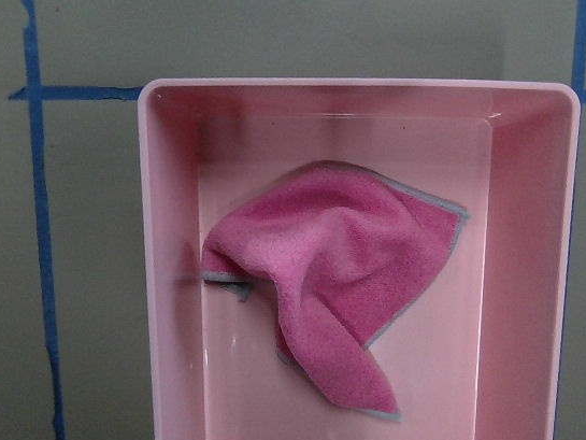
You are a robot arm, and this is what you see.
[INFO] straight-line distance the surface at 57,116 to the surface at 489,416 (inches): 16
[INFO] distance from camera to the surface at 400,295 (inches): 15
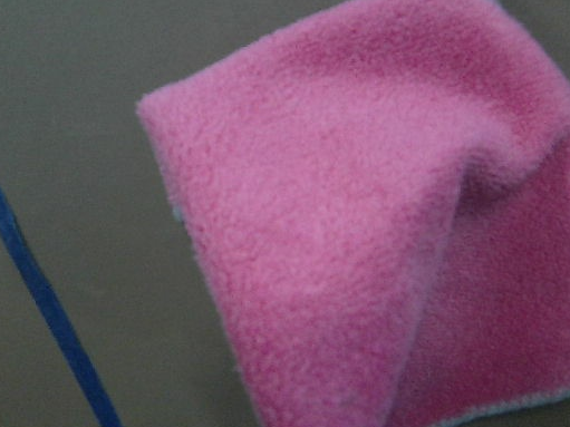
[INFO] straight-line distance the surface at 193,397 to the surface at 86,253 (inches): 3
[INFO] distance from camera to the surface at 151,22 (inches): 7
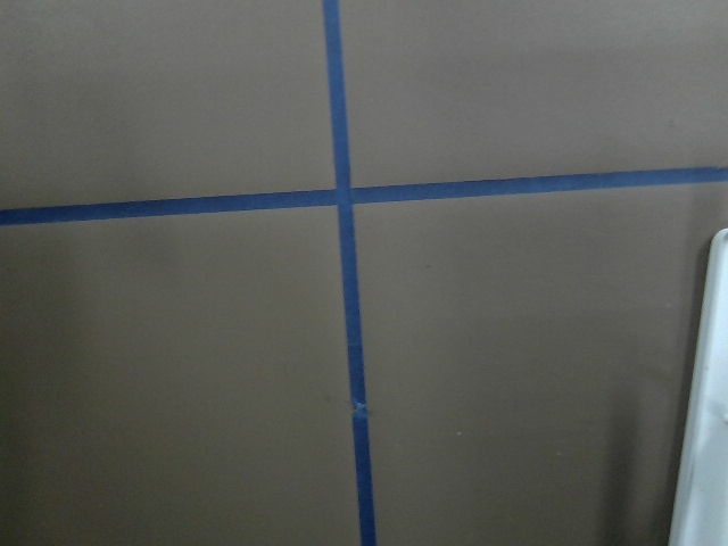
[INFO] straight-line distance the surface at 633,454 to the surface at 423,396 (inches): 5
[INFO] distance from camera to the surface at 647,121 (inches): 13
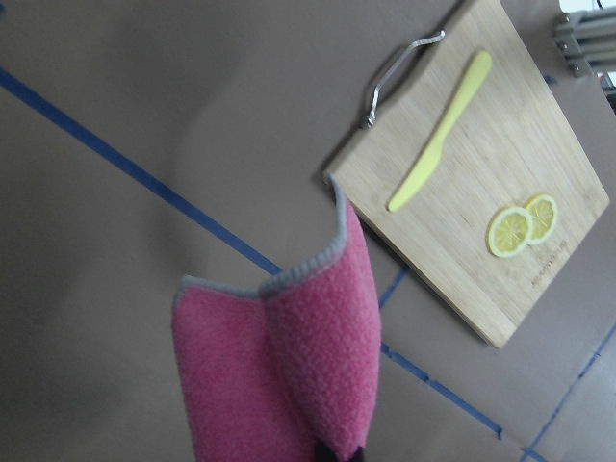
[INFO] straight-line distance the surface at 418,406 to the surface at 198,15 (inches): 18
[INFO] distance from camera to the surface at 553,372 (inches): 25
